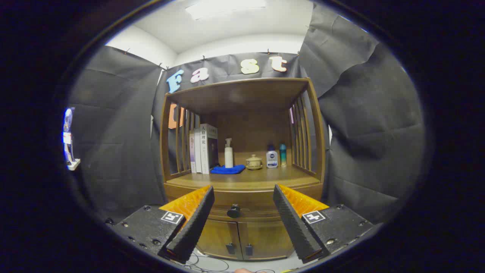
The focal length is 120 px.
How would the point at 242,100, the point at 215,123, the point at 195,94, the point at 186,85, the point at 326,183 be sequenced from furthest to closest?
the point at 186,85
the point at 326,183
the point at 215,123
the point at 242,100
the point at 195,94

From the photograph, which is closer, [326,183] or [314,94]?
[314,94]

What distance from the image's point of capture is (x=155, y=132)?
1011 mm

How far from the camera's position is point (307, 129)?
41.0 cm

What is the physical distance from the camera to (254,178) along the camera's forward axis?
44.3cm

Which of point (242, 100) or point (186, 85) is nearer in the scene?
point (242, 100)

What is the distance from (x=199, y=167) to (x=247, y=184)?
0.28 meters

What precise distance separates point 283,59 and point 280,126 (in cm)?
117.8

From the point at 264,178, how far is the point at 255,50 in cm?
173.8

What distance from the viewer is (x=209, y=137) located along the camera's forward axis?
58.3cm

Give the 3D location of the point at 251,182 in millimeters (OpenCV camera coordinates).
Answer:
(21, 174, 391)

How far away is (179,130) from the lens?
19.59 inches

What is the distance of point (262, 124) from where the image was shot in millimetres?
674

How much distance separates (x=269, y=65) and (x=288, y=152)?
1.18 metres

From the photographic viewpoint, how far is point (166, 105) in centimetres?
40.7

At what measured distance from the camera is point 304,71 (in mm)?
1023

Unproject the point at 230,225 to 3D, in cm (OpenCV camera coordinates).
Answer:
(-4.8, 33.5, 29.9)

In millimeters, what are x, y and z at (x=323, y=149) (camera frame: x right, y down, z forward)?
(228, 38, 301)

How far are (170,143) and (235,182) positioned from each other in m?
0.96

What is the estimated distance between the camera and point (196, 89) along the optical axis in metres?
0.39

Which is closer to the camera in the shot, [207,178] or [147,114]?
[207,178]

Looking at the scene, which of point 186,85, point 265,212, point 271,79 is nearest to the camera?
point 265,212

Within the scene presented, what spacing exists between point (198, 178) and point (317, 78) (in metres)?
1.26
